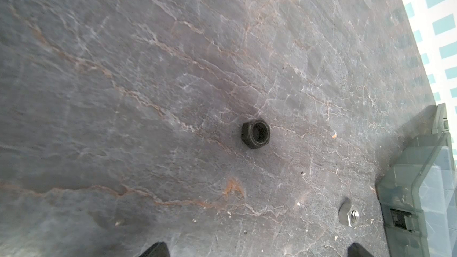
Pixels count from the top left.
**Question:** If an outpainting tool extended the scene outward past the black nut seen at (254, 129), away from the small silver nut seen at (347, 213), which border would grow, left or right?
**Answer:** left

**Question:** After an up-down flip of the picture, where would the small silver nut seen at (347, 213) sit relative to the black nut seen at (254, 129): right or left?
**Answer:** right

